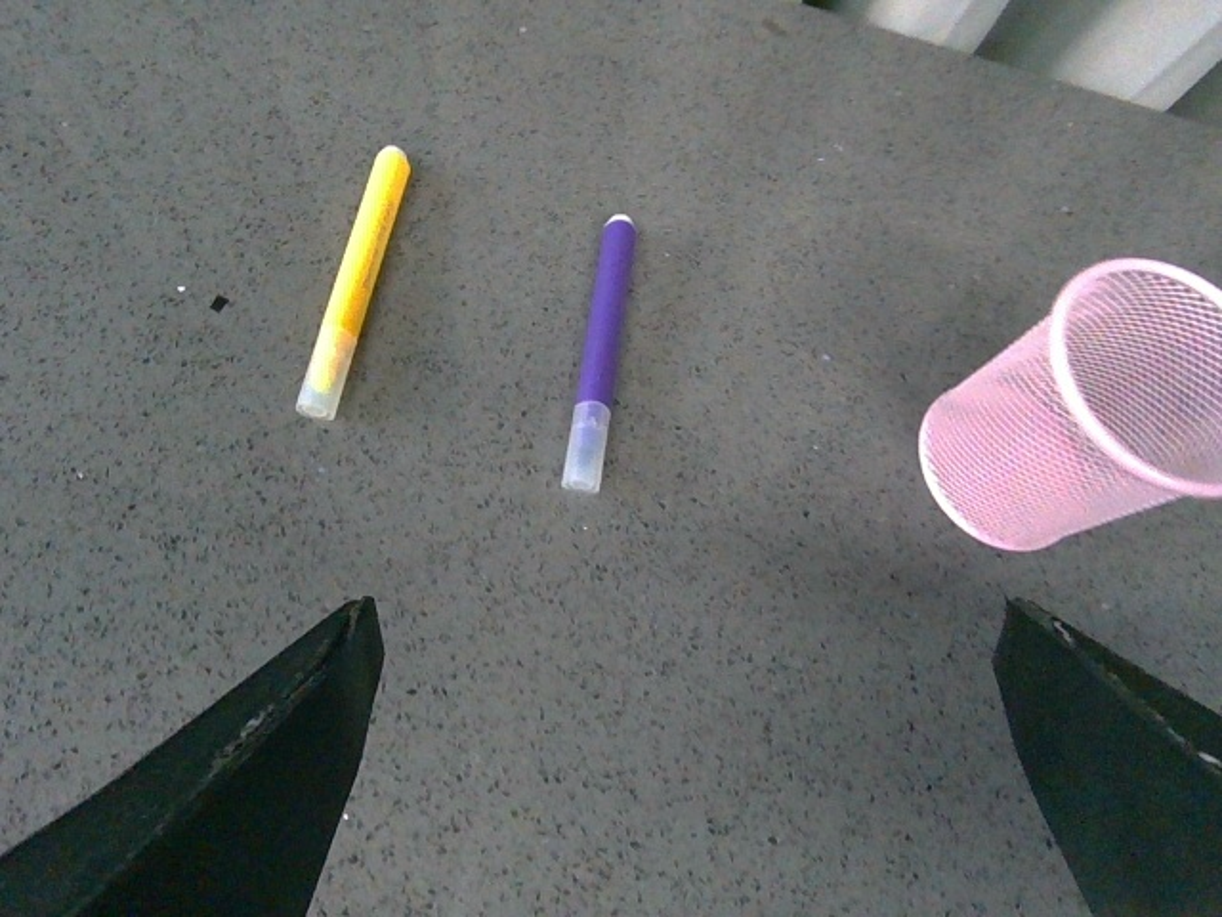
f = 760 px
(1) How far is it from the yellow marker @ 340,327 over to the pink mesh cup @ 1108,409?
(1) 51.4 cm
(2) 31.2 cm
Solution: (2) 31.2 cm
